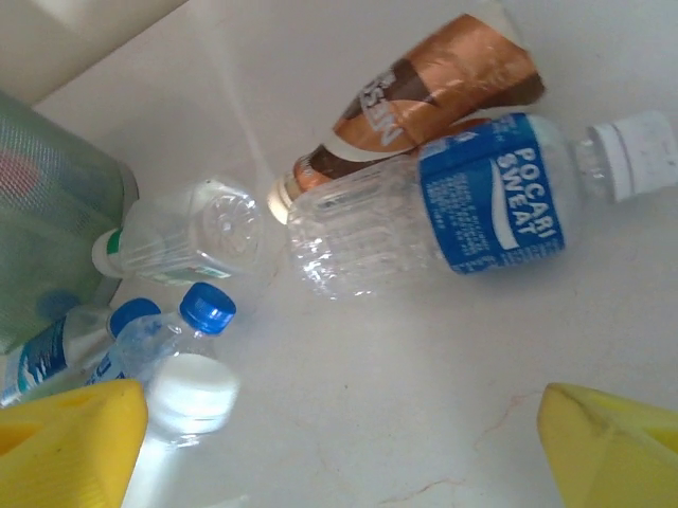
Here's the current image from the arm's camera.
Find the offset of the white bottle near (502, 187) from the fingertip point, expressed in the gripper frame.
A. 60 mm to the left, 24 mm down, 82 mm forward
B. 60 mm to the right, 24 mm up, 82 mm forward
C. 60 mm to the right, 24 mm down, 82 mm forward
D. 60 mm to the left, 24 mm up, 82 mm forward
B
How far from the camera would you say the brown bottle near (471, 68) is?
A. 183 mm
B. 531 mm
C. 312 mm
A
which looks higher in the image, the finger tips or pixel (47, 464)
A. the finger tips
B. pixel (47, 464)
A
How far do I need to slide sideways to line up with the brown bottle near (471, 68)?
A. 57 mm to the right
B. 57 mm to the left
A
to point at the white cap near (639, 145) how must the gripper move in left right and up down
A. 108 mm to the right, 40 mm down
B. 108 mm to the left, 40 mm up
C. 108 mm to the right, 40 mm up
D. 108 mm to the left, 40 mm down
C
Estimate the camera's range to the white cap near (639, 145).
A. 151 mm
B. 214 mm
A
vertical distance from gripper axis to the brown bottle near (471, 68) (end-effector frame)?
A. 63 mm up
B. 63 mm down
A
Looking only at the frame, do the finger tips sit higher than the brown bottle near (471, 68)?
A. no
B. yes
A
